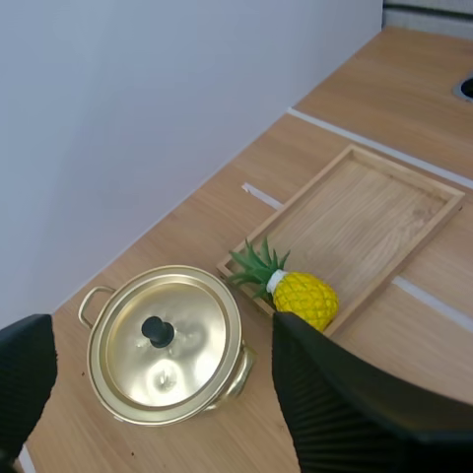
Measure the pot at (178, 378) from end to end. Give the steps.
Actual span ~ 16.8 cm
Endpoints: (88, 373), (239, 318)
Span in the image = sqrt((239 - 88)**2 + (373 - 318)**2) = 161 px
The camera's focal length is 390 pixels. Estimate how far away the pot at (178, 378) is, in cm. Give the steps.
Distance = focal length * actual span / span in the image = 390 * 16.8 / 161 = 40.7 cm
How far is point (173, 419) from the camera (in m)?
0.349
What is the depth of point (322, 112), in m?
0.628
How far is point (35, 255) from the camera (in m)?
0.492
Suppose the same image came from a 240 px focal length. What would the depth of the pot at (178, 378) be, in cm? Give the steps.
Distance = focal length * actual span / span in the image = 240 * 16.8 / 161 = 25.0 cm
